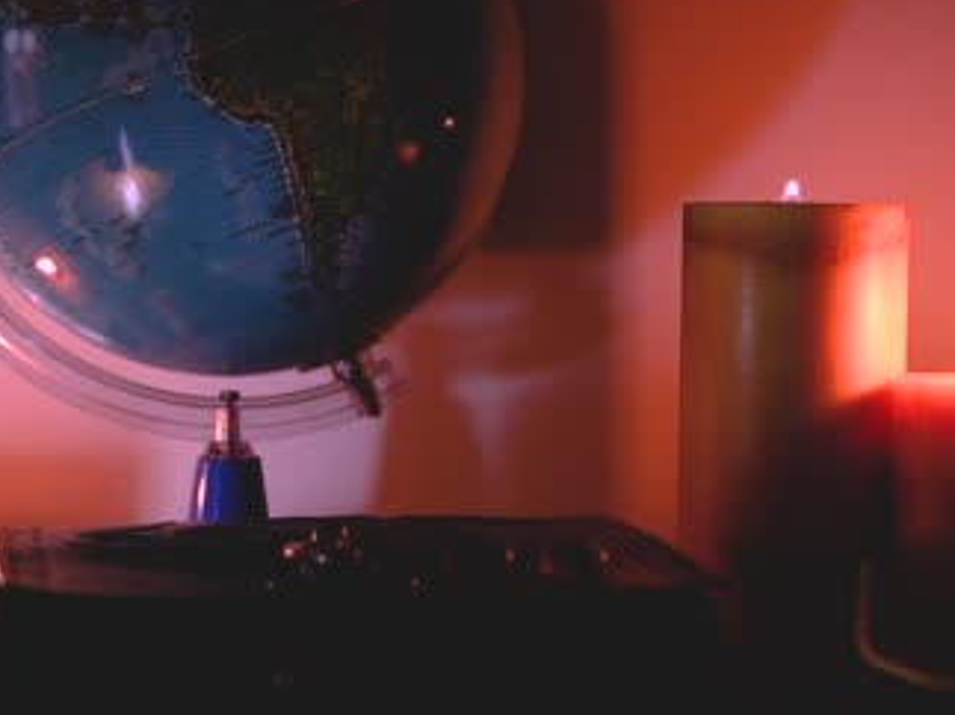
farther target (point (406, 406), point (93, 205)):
point (406, 406)
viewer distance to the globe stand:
79.6 centimetres
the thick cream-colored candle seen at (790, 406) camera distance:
75.9 centimetres
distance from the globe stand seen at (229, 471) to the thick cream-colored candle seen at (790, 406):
18.0 centimetres
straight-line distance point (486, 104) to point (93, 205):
12.7 centimetres
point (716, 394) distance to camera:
76.8 centimetres
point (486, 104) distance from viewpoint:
76.1 centimetres
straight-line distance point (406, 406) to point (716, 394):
15.6 centimetres
